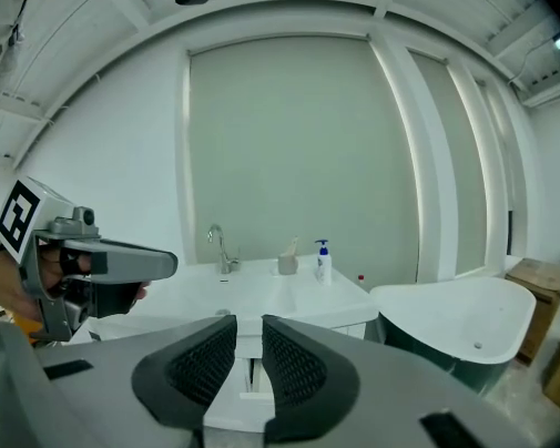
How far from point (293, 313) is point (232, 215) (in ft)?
2.490

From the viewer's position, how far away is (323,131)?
1.037 m

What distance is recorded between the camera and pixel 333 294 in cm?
51.4

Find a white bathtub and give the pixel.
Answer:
(461, 315)

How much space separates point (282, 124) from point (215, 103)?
0.506 m

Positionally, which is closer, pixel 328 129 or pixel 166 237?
pixel 166 237

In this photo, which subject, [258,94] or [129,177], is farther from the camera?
[258,94]

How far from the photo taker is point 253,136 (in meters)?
1.007

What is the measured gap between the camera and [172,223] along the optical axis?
0.854 metres

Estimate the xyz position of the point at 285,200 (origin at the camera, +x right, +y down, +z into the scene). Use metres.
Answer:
(0.036, -0.148, 1.033)

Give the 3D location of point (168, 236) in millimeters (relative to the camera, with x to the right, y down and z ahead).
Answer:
(-668, 75, 854)

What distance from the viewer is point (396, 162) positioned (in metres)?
1.078

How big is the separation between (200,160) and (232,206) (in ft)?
1.293

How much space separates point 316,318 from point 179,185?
3.199 ft

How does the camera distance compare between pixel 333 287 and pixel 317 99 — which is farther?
pixel 317 99

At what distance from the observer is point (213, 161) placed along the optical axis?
0.995 m

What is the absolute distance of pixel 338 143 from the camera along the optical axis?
1.047 meters

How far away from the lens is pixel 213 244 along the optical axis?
1005 millimetres
